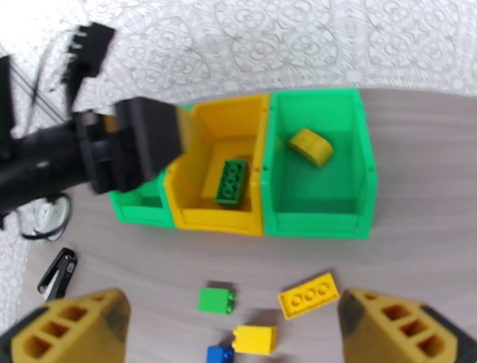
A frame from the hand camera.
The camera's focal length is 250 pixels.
Q: In this picture, how far from the camera is the black clip? Give it in millimeters. No need to be exact. Format: JSON
A: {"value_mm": 371}
Q: What's the yellow lego's width? Give it in millimeters. No need to be exact. Format: JSON
A: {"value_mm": 35}
Q: Please report the distance between the lens and the yellow lego. Give it in millimeters. No need to be exact. Format: JSON
A: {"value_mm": 324}
Q: How far does the black clip seen at (61, 273) sit from the yellow lego seen at (311, 145)? Give it in millimeters. No need to be exact. Format: JSON
A: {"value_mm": 503}
